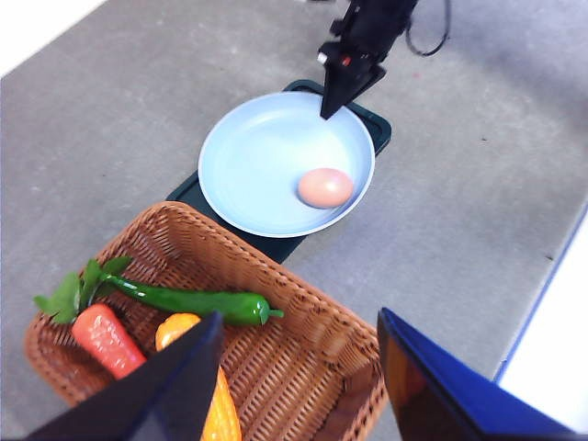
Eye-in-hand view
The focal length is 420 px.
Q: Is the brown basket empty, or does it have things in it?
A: It has things in it
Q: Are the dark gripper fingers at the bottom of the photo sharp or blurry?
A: Blurry
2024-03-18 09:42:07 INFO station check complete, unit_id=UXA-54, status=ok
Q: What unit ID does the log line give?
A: UXA-54
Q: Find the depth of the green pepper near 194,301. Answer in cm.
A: 40.6
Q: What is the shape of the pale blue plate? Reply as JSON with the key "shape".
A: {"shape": "round"}
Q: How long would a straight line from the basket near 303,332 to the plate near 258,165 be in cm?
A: 22.3
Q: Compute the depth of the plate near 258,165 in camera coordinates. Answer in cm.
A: 52.5
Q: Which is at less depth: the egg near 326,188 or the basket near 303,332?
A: basket
